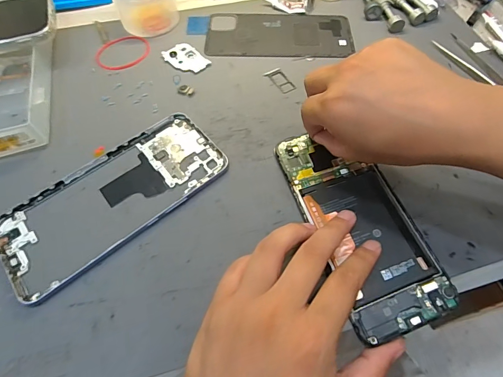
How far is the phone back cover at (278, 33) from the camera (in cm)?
38.3
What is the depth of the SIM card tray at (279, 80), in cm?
34.5
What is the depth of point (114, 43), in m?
0.36
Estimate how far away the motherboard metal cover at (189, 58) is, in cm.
35.5
